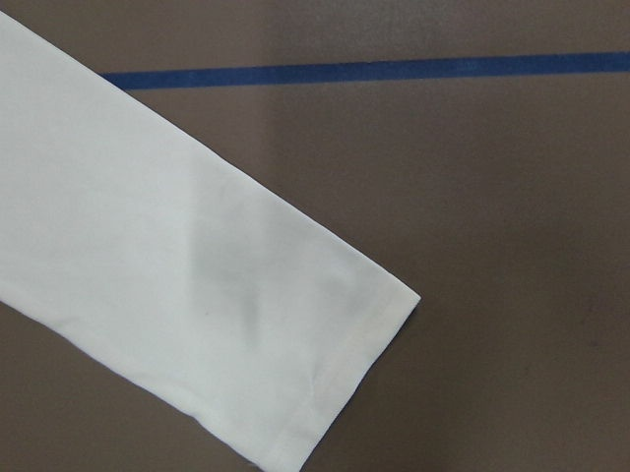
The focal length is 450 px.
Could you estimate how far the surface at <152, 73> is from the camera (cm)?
25
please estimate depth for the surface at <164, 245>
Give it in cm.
25
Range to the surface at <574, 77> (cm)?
23
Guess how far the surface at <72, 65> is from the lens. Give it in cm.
26
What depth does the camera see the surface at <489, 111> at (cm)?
23
